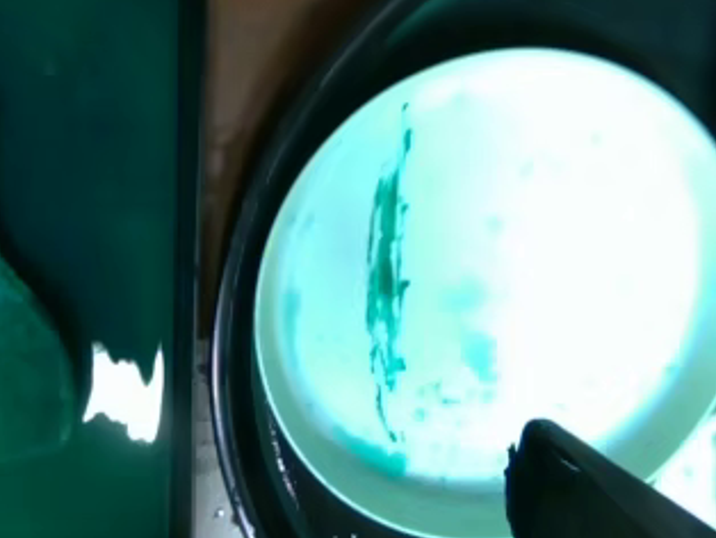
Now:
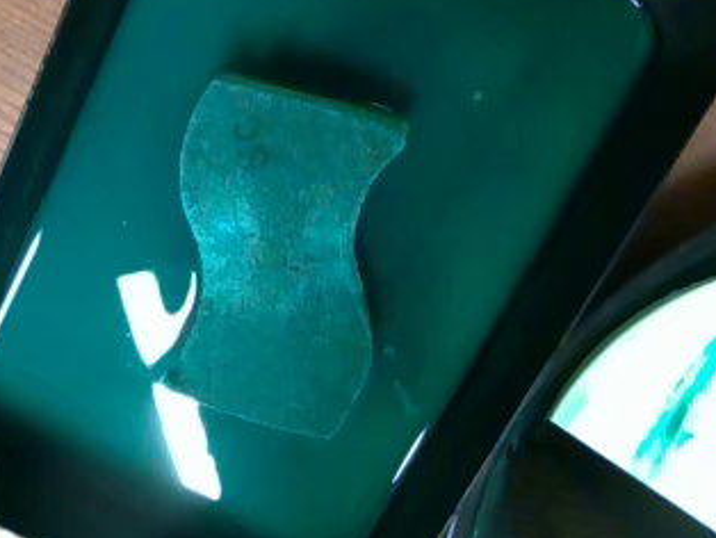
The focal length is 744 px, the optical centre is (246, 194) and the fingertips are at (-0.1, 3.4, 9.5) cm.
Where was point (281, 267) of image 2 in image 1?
out of view
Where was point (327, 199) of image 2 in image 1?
out of view
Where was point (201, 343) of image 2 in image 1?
out of view
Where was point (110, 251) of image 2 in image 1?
out of view
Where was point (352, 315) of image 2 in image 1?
[27, 323]
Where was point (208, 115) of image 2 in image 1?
out of view
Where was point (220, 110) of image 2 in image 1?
out of view
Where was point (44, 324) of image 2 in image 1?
out of view
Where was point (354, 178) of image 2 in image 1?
out of view
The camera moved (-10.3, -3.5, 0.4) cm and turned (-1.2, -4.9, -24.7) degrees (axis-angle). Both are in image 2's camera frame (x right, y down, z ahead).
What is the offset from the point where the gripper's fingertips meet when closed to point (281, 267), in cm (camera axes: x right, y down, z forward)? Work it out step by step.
In image 1: out of view, so can't triangulate
Depth ≈ 25.4 cm
Right of the camera = (x - centre x) · depth / focal length = (281 - 246) · 25.4 / 744 = 1.2 cm
Down from the camera = (y - centre y) · depth / focal length = (267 - 194) · 25.4 / 744 = 2.5 cm
From the fingertips = (right, down, depth) - fingertips = (1.2, 2.5, 25.4) - (-0.1, 3.4, 9.5) = (1.3, -0.9, 15.9) cm
Is that point where the fingertips would close? no
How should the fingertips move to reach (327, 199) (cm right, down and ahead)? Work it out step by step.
In image 1: out of view, so can't triangulate
Depth ≈ 24.6 cm
Right of the camera = (x - centre x) · depth / focal length = (327 - 246) · 24.6 / 744 = 2.7 cm
Down from the camera = (y - centre y) · depth / focal length = (199 - 194) · 24.6 / 744 = 0.2 cm
From the fingertips = (right, down, depth) - fingertips = (2.7, 0.2, 24.6) - (-0.1, 3.4, 9.5) = (2.8, -3.2, 15.1) cm
Is that point where the fingertips would close? no
